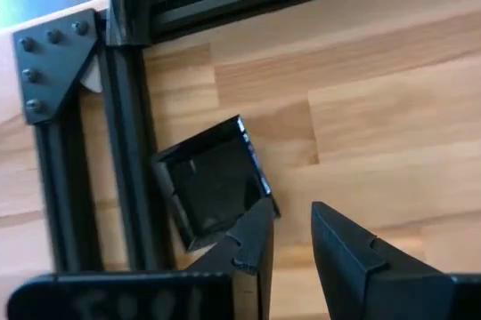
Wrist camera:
Q1. If the end effector travels 9 cm straight along where it's pointed, does it stop short of the black frame rail near (132, 178)?
A1. No

Q2. Sighting down the gripper, is the square black mini plate near (207, 182) within 2 cm of that line?
A2. No

Q3. How far to the side of the end effector does the black frame rail near (132, 178) lie? Measure in cm. Positive means right.
A3. -9.3

